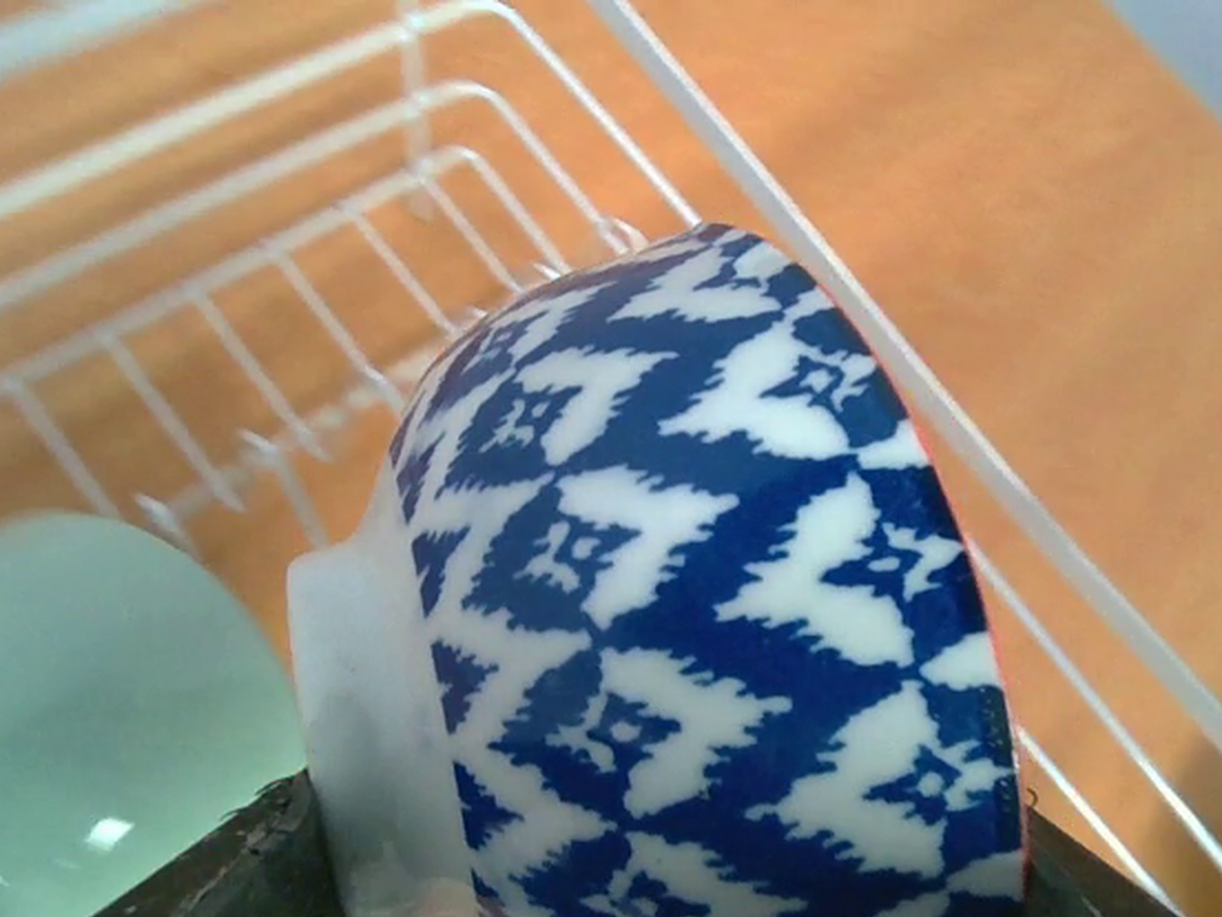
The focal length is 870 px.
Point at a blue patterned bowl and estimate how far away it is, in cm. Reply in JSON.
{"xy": [645, 670], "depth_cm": 7.3}
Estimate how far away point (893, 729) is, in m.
0.070
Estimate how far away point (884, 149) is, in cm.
39.8
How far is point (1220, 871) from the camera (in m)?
0.336
